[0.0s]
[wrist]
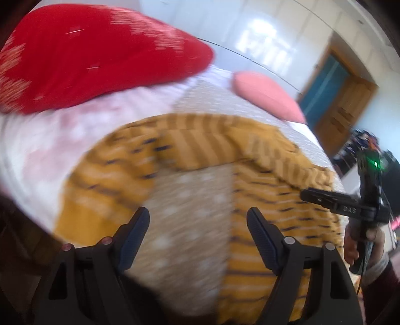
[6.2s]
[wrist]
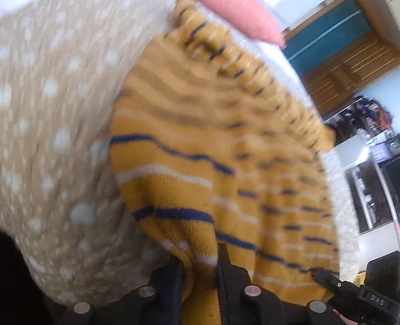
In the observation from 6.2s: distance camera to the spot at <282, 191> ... 8.3 inches
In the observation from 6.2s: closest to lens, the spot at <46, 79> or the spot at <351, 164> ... the spot at <46, 79>
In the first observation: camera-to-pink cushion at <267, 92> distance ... 22.9 inches
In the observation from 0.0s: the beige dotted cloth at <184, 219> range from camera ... 7.1 inches
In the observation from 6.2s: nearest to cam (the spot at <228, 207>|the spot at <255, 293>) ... the spot at <255, 293>
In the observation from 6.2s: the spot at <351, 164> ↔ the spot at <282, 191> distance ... 70.5 inches
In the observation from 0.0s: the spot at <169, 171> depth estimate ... 8.7 inches
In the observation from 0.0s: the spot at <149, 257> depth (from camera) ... 5.7 inches
